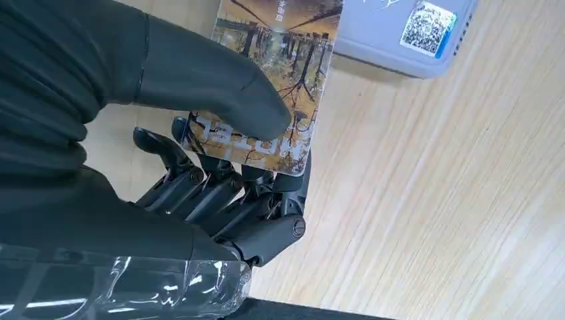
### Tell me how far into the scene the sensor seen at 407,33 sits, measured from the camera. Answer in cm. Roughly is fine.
15 cm

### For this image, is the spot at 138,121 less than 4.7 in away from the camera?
no

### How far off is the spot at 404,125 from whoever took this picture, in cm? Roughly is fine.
19 cm

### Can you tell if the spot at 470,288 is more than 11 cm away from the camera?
yes

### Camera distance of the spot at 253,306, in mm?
229 mm

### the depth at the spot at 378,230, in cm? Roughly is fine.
22 cm

